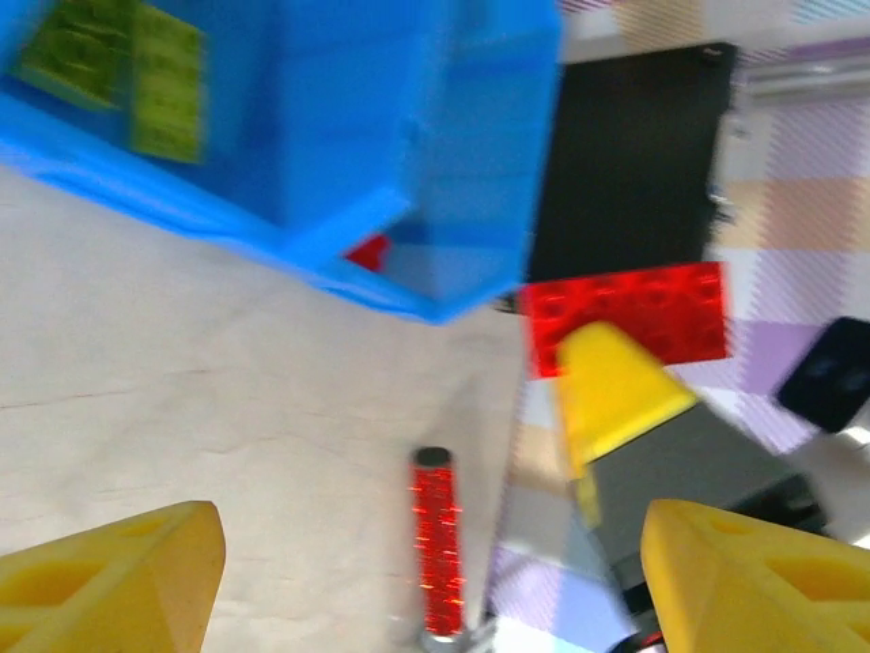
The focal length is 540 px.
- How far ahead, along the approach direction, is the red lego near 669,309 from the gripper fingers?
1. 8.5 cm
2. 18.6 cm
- 1
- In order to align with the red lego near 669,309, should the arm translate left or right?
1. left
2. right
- 2
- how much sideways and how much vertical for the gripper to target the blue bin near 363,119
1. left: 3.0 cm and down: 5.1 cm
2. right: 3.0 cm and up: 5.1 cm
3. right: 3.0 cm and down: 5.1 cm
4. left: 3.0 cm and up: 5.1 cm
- 4
